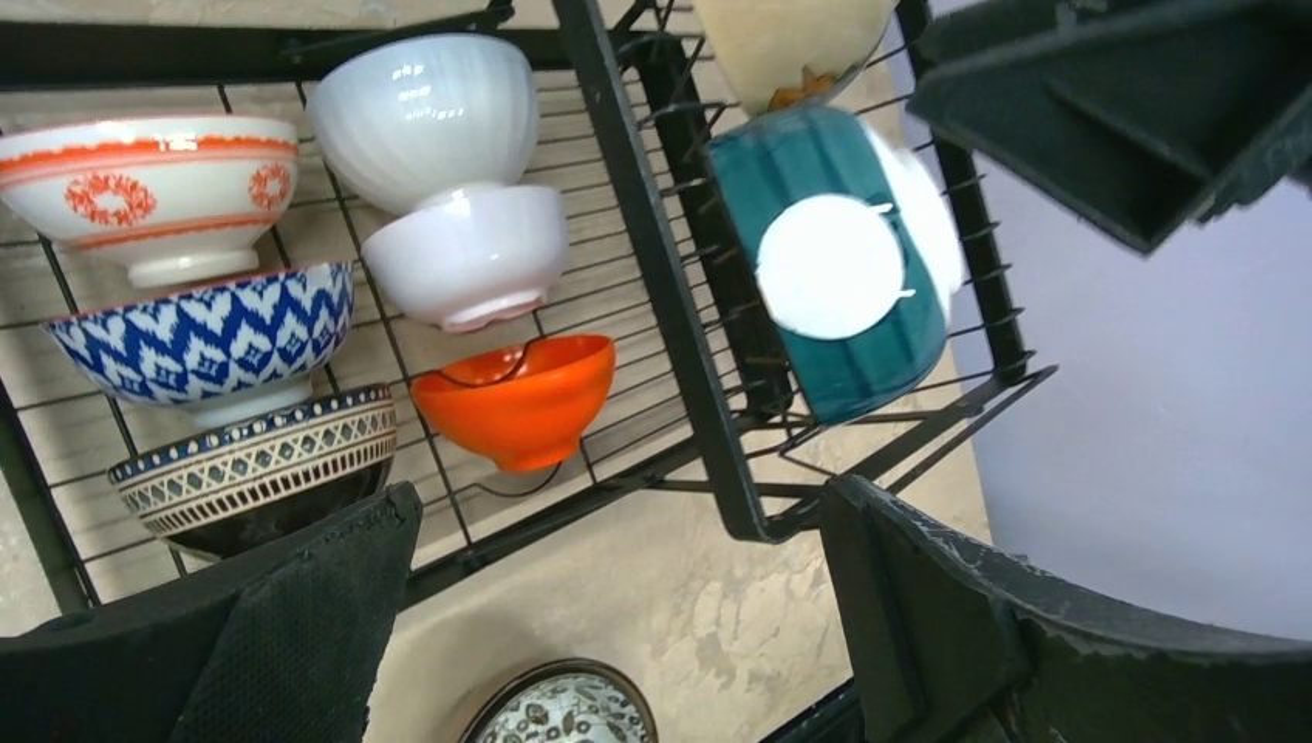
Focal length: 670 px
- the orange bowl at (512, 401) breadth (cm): 9.1
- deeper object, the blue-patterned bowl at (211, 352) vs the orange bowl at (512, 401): orange bowl
